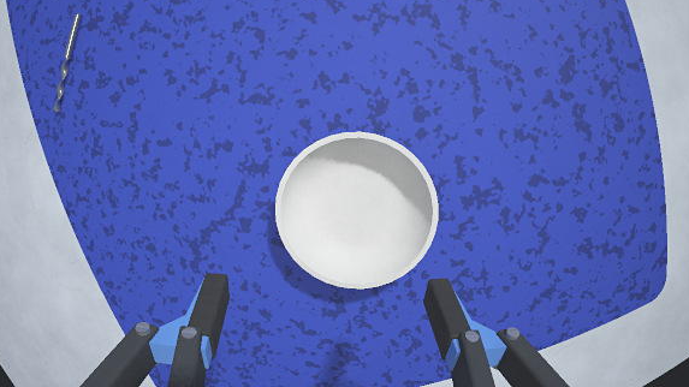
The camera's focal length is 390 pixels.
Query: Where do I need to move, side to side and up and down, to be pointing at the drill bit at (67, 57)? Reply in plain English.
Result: About 17.4 centimeters to the left and 8.0 centimeters up.
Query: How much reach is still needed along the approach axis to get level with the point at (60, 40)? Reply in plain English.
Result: 14.1 centimeters from the fingertips.
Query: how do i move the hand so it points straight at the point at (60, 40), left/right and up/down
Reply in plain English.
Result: Go 18.6 centimeters to the left and 9.2 centimeters up.
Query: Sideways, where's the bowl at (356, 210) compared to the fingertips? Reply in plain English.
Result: 1.9 centimeters to the right, roughly.
